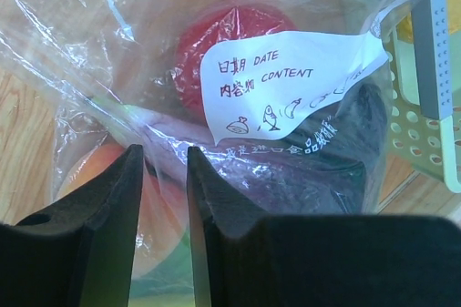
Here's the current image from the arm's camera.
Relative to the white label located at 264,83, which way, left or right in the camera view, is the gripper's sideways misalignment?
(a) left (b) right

a

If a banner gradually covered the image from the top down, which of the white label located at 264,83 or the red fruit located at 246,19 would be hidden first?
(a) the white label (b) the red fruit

b

